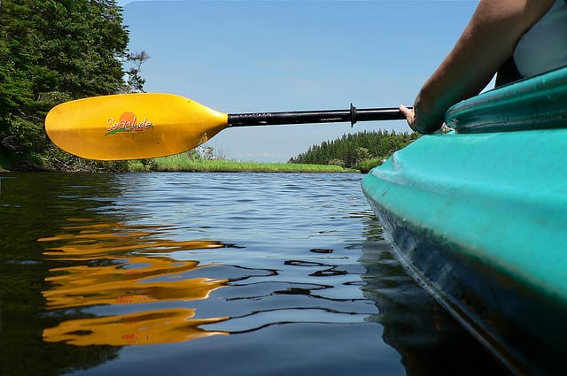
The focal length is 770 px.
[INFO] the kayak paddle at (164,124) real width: 0.16 meters
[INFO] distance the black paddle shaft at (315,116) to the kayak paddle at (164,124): 0.43 meters
